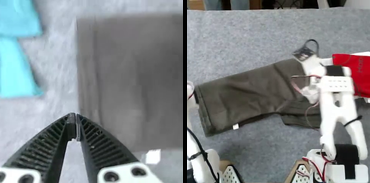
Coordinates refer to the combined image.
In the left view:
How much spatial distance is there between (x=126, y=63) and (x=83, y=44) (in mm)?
55

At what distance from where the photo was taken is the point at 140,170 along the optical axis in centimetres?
7.7

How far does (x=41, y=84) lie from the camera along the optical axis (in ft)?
0.67

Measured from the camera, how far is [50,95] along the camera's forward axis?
207mm

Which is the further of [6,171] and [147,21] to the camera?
[147,21]

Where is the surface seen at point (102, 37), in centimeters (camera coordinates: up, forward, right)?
(6.1, 19.9, 1.2)

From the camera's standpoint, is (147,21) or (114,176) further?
(147,21)

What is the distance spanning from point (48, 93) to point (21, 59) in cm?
5.0

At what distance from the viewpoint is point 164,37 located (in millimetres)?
201

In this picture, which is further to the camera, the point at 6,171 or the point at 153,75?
the point at 153,75

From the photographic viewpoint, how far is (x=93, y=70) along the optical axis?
8.03 inches

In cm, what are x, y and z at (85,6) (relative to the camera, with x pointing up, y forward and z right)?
(9.4, 19.3, -0.7)

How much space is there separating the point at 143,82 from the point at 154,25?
64mm

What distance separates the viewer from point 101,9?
19.4 cm

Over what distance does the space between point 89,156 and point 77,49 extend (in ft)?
0.46

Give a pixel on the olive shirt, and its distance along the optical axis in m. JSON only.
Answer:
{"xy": [143, 76], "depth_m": 0.207}

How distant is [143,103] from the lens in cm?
21.2

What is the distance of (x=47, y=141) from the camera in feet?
0.32
